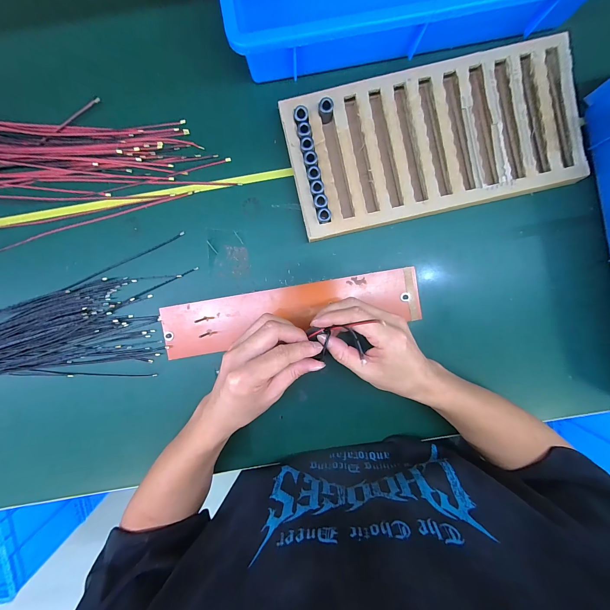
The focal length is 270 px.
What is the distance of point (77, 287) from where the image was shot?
1.206 ft

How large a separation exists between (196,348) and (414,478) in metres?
0.30

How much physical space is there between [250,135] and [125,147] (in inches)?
6.36

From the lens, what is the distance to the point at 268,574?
8.79 inches

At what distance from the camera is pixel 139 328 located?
0.37 meters

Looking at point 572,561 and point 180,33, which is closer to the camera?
point 572,561

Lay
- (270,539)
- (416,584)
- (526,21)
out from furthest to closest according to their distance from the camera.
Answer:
(526,21) > (270,539) > (416,584)

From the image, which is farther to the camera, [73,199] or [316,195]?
[73,199]

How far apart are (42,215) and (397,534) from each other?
550 mm

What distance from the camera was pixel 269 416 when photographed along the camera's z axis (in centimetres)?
38.6

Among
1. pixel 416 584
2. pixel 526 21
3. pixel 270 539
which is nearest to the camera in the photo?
pixel 416 584

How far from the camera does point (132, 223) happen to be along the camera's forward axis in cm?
36.9

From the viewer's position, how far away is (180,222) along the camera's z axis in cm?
37.2

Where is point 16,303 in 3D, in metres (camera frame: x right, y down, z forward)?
(-0.390, -0.002, 0.372)

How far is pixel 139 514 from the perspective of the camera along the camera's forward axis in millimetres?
319

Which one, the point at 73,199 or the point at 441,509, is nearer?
the point at 441,509

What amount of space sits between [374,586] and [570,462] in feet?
0.86

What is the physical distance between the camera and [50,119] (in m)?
0.36

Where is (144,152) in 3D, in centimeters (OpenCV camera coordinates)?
(-21.1, -20.0, 36.0)

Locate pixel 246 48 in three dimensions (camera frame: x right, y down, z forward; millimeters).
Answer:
(-62, -273, 292)

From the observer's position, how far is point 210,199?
1.213 ft

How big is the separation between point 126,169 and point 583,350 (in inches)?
26.00

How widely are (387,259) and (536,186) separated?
200 mm
